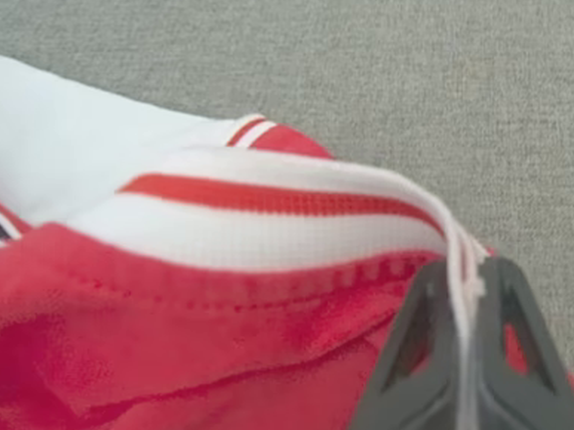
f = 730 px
Depth-wise, which is further back, the point at (473, 128) or the point at (2, 76)?
point at (2, 76)
Depth-wise, which is further back, the point at (64, 177) or the point at (123, 20)?
point at (123, 20)
Let me know whether the point at (165, 92) is farther from the camera than 18 inches.
no
